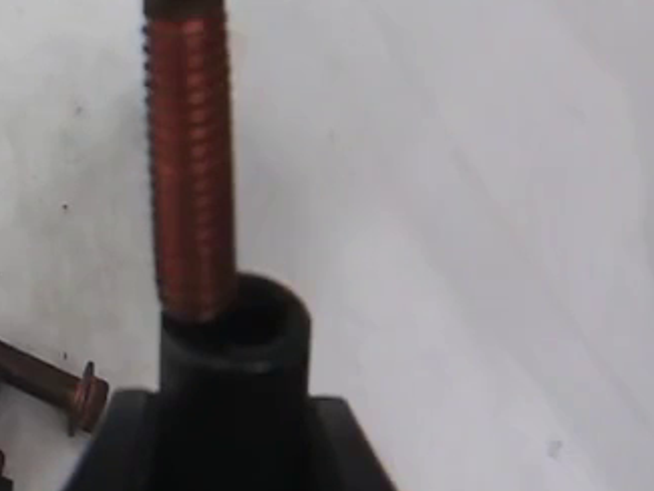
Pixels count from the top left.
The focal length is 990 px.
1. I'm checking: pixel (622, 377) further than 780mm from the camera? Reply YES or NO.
NO
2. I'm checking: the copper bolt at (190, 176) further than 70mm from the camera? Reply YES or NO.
YES
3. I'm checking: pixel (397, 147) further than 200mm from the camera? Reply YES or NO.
YES
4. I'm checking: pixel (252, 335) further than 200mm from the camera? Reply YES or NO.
NO
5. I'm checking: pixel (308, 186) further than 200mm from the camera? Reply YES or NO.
YES
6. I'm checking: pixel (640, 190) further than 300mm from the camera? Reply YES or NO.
YES
